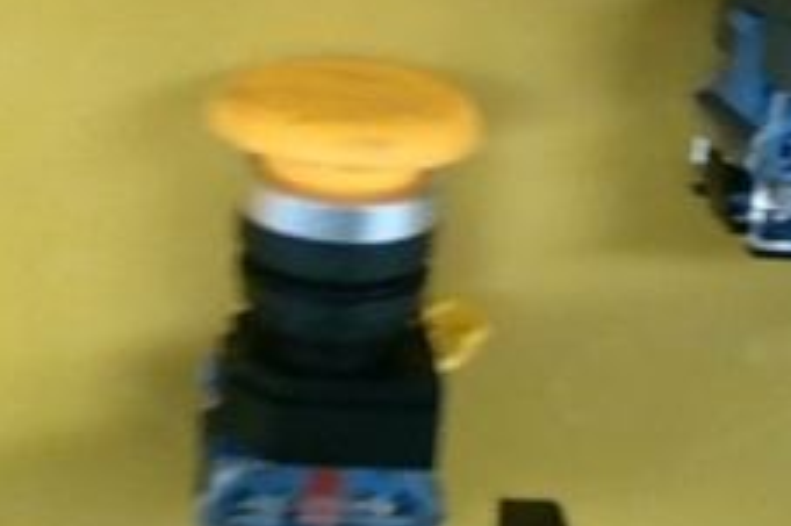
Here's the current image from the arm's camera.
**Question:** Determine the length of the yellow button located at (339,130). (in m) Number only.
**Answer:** 0.036

